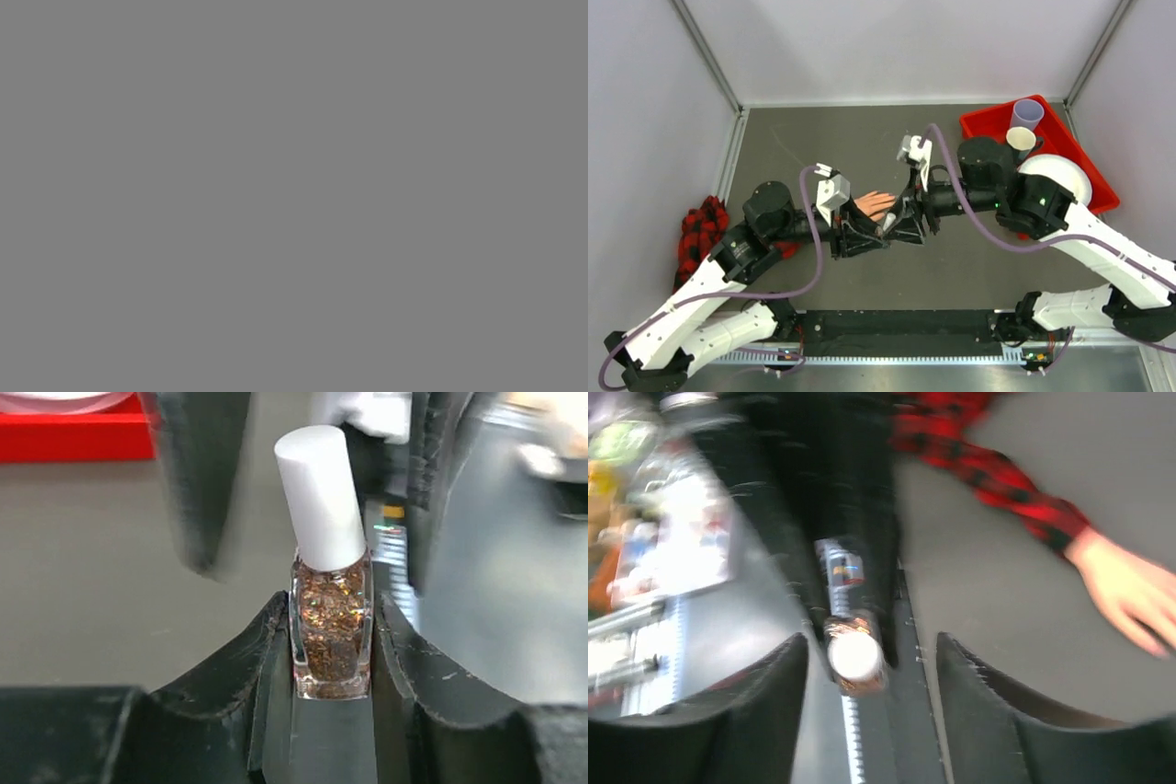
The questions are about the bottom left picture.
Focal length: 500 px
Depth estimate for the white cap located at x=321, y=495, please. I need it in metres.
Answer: I'd estimate 0.106 metres.
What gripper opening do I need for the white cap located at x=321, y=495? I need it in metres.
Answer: Approximately 0.015 metres.
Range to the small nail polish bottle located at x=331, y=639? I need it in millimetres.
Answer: Estimated at 118 millimetres.
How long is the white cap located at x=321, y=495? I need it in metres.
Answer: 0.033 metres end to end.
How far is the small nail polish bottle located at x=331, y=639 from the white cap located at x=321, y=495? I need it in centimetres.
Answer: About 3.5 centimetres.
